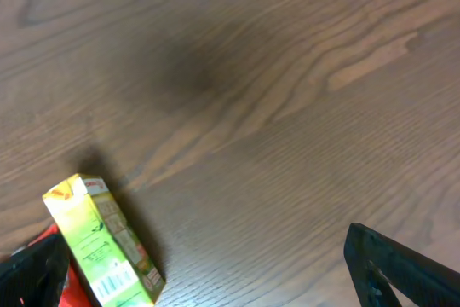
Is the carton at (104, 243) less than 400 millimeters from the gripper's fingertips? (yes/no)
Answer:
Yes.
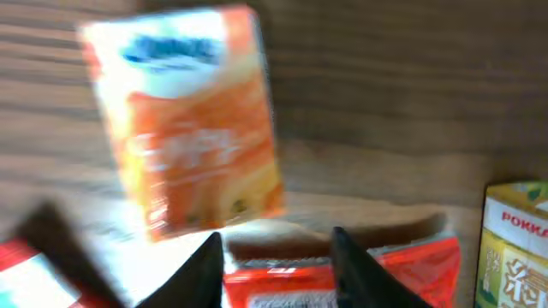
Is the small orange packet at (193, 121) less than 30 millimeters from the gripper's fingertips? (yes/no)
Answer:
No.
